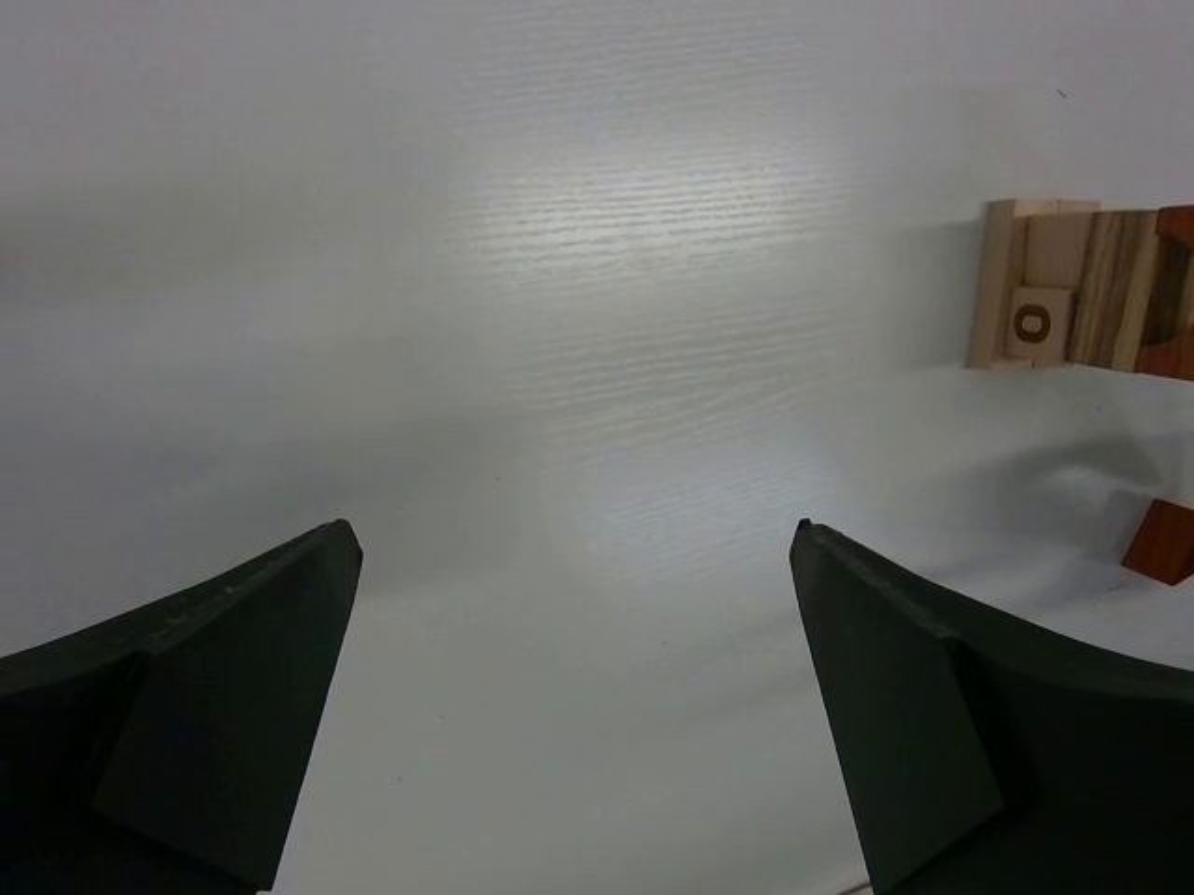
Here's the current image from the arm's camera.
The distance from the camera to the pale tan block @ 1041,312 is 30.6 cm.
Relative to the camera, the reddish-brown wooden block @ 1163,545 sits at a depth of 39.2 cm.
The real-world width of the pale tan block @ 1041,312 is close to 2.6 cm.
